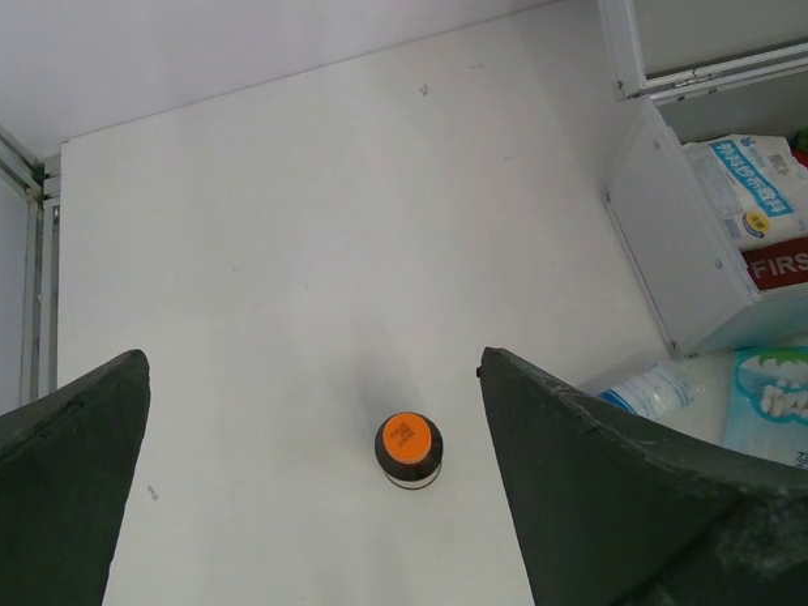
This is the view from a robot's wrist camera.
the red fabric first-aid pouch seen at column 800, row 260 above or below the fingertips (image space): above
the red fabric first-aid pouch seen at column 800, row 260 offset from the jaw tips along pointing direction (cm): 19
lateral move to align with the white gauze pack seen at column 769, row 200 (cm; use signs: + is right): +32
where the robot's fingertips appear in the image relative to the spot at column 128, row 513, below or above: above
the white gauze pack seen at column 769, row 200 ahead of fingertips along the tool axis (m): 0.22
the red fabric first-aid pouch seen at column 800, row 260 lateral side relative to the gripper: right
